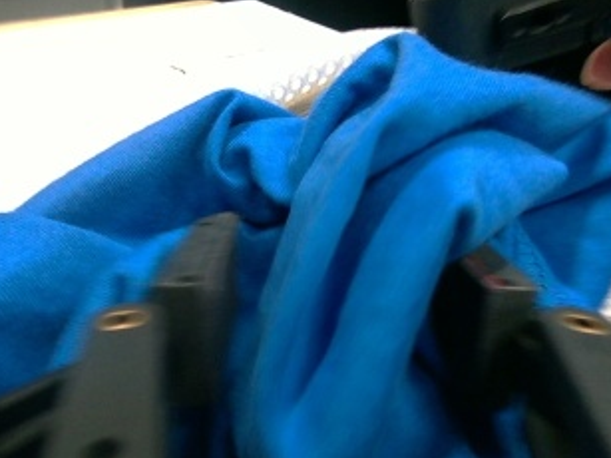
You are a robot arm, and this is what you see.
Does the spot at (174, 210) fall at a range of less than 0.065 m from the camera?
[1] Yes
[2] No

2

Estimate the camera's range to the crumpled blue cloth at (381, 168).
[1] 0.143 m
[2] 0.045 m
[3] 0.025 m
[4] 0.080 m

4

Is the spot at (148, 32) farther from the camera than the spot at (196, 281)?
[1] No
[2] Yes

2

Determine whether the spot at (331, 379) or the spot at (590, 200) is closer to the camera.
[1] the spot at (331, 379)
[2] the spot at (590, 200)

1

